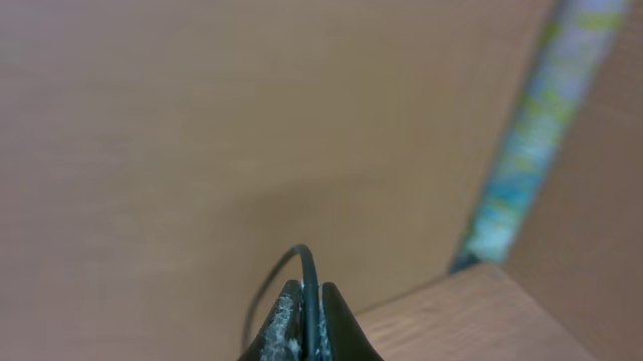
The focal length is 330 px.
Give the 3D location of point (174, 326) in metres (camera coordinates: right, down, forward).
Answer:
(-0.117, 0.120, 0.263)

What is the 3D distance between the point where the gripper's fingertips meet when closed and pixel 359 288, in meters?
0.267

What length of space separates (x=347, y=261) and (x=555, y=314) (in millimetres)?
241

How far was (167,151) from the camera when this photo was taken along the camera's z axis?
184 millimetres

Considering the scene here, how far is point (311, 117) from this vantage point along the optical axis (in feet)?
0.696

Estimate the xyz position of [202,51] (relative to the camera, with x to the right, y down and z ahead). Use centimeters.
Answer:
(-5.9, -6.5, 16.4)

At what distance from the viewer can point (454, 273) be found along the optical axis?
40.3 cm

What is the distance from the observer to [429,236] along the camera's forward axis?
352 mm

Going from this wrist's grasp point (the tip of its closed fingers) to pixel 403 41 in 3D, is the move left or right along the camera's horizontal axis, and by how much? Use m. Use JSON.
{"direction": "right", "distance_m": 0.055}

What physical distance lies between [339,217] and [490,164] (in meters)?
0.174

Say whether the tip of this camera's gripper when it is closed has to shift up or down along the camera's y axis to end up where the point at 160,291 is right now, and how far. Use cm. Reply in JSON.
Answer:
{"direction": "down", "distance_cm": 4.8}

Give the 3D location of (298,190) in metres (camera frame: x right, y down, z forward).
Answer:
(-0.015, 0.008, 0.241)

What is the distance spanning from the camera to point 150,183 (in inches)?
7.48

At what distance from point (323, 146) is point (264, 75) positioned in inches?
2.60

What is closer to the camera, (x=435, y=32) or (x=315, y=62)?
(x=315, y=62)

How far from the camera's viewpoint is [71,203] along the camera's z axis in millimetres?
177

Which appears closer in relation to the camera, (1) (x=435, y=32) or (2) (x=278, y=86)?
(2) (x=278, y=86)

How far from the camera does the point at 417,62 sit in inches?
8.79

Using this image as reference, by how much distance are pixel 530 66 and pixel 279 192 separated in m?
0.236

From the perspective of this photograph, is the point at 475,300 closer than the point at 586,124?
No

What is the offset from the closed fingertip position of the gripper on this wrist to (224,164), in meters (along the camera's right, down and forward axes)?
(-0.059, -0.044, 0.109)

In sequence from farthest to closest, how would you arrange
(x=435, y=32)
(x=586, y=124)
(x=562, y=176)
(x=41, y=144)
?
(x=562, y=176) > (x=586, y=124) > (x=435, y=32) > (x=41, y=144)

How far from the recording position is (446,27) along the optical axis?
0.217m

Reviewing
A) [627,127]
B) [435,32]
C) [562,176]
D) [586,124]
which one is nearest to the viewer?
[435,32]

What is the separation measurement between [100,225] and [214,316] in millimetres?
131

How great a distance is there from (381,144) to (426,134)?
43 mm

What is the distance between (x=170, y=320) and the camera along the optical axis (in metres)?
0.258
